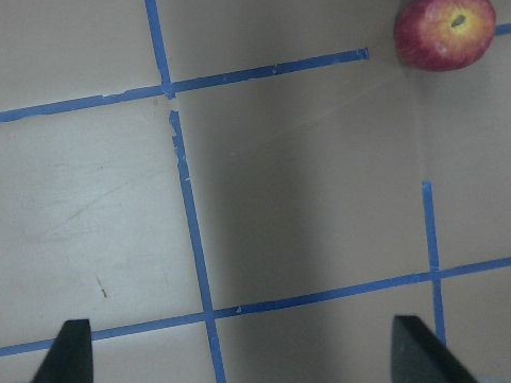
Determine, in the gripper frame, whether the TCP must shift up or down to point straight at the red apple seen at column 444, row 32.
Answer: Up.
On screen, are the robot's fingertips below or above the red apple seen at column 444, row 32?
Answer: Below.
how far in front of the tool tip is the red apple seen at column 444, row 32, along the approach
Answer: About 0.268 metres.
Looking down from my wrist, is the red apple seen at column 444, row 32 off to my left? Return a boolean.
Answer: false
